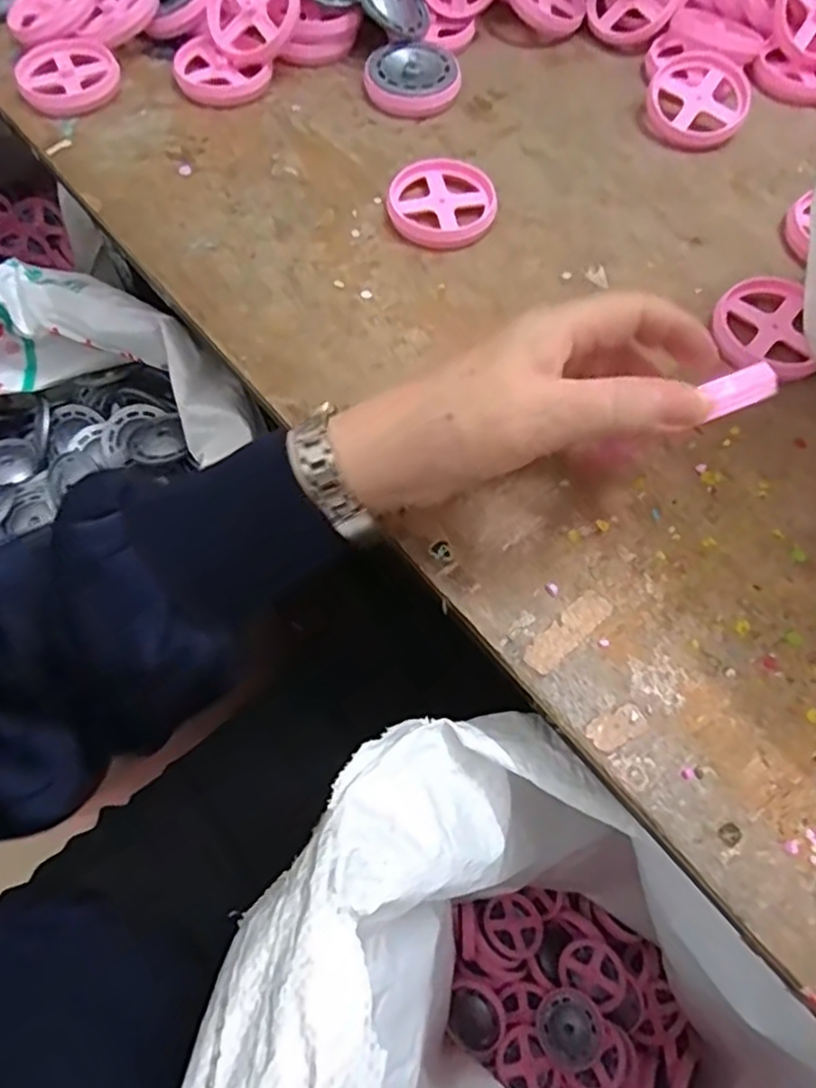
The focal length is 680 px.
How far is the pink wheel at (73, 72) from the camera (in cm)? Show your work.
Endpoints: (14, 74), (121, 74)
True span ≈ 7.1 cm
Span in pixels = 121 − 14 = 107 px
Distance from the camera = focal length × true span ÷ span in pixels = 680 × 7.1 ÷ 107 = 45.1 cm
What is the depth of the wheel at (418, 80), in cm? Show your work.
Endpoints: (362, 80), (461, 80)
True span ≈ 6.7 cm
Span in pixels = 461 − 362 = 99 px
Distance from the camera = focal length × true span ÷ span in pixels = 680 × 6.7 ÷ 99 = 46.0 cm
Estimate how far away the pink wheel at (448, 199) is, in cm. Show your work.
Endpoints: (385, 203), (497, 203)
True span ≈ 6.8 cm
Span in pixels = 497 − 385 = 112 px
Distance from the camera = focal length × true span ÷ span in pixels = 680 × 6.8 ÷ 112 = 41.3 cm
